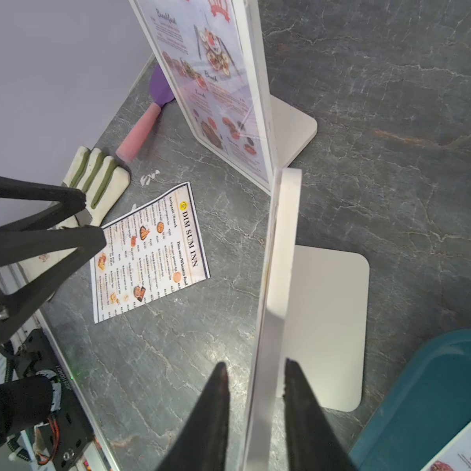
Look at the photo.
Taking max over x of the image's centre point and the white menu holder seen at (313, 283), which would be picked, the centre or the object? -> The object
Want the white menu holder seen at (313, 283) closer to the image centre? Push it from which side, left or right? -> Right
